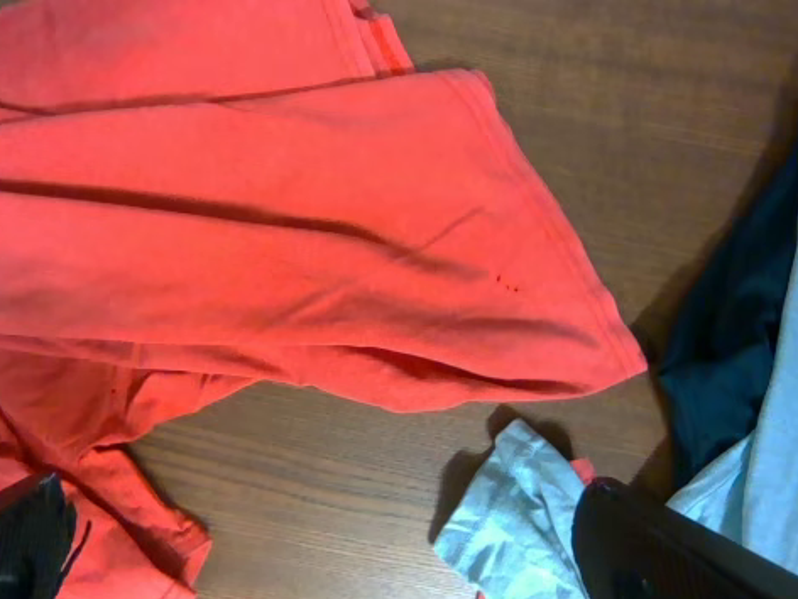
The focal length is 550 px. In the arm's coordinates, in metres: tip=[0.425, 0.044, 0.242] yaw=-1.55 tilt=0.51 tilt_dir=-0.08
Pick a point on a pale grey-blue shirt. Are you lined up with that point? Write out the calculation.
Pale grey-blue shirt: pixel (513, 506)
Going straight down, the gripper lands at: (300, 389)
Error right in the picture ≈ 0.125 m
Error up in the picture ≈ -0.067 m
Picture right, in the arm's axes = (cos(yaw), sin(yaw)) = (cos(-1.55), sin(-1.55)) = (0.021, -1.000)
Picture up, in the arm's axes = (-sin(yaw), cos(yaw)) = (1.000, 0.021)
Move = error right × picture right + error up × picture up = 0.125 × (0.021, -1.000) + (-0.067) × (1.000, 0.021) = (-0.064, -0.126) m
New position = tip + move = (0.425, 0.044) + (-0.064, -0.126) = (0.361, -0.082) m
Length of the move = √((-0.064)² + (-0.126)²) = 0.141 m
Lined up (within 0.02 m)? 0.141 ≥ 0.02, so no
